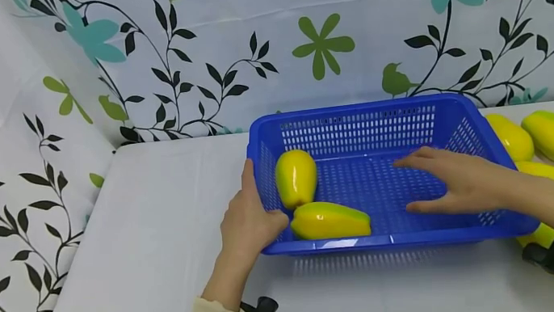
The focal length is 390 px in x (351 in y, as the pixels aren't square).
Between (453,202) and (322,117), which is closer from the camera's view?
(453,202)

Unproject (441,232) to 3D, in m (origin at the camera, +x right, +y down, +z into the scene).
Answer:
(0.230, 0.119, 0.570)

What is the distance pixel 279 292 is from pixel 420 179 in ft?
0.975

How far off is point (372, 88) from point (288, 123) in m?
0.181

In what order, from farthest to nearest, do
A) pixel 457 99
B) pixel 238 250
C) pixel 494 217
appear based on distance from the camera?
pixel 457 99 → pixel 494 217 → pixel 238 250

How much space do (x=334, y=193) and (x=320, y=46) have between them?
0.270 metres

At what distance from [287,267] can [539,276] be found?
31.8cm

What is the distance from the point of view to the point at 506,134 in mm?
611

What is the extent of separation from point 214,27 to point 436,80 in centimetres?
40.2

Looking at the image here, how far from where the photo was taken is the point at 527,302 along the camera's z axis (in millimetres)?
503

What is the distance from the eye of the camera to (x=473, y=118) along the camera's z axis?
58.6 centimetres

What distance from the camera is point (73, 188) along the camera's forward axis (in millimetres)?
666

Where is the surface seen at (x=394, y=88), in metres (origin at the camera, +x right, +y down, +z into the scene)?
(0.214, -0.137, 0.713)

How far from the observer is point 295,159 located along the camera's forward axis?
62.6cm

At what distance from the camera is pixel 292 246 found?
50.0 centimetres

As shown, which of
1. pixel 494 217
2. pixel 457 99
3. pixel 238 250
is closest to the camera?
pixel 238 250

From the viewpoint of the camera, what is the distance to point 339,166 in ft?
2.226

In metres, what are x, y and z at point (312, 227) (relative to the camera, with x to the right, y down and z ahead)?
(0.048, 0.108, 0.544)

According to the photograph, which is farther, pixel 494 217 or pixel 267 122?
pixel 267 122

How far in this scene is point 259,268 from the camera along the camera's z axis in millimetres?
577

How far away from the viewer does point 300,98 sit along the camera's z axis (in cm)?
73.3

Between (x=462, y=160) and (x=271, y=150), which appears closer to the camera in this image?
(x=462, y=160)

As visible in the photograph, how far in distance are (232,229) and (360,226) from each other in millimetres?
179
